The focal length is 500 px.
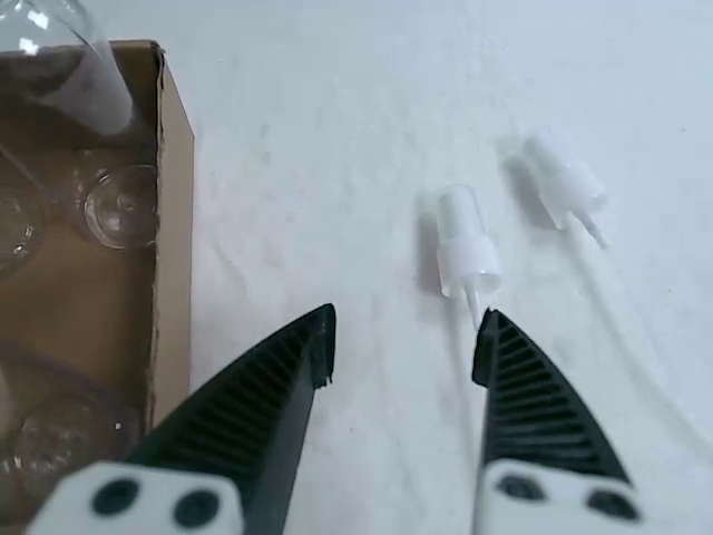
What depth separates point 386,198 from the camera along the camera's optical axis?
0.215 m

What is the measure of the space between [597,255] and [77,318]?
204mm

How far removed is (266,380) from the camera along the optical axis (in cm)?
10.5

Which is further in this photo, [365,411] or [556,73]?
[556,73]

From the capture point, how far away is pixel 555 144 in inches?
8.35

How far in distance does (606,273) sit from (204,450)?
174mm

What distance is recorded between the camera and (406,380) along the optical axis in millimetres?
181

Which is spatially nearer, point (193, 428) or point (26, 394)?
point (193, 428)

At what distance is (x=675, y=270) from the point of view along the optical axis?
20.7cm

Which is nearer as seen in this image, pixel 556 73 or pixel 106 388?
pixel 106 388

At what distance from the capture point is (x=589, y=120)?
0.785 feet

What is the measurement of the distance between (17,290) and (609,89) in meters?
0.275

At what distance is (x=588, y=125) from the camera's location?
0.238 meters

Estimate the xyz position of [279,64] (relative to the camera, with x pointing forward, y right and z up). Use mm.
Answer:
(246, -43, 99)

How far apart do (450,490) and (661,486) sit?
0.072 meters

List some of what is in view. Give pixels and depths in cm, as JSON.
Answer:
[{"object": "box wall", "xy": [171, 223], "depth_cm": 16.3}]

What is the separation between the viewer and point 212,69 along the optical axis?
242mm

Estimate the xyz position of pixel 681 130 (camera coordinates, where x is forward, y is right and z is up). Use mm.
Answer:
(239, 149, 65)
